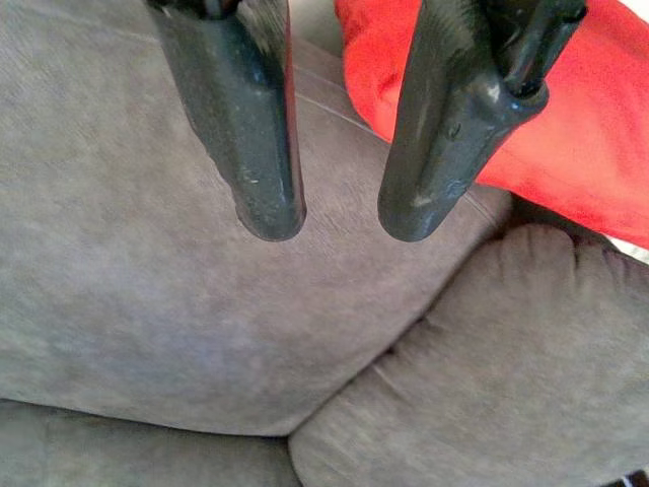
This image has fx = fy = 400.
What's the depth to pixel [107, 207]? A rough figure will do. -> 12 inches
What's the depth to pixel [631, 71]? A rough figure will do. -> 9 inches
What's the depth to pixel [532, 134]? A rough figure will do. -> 8 inches
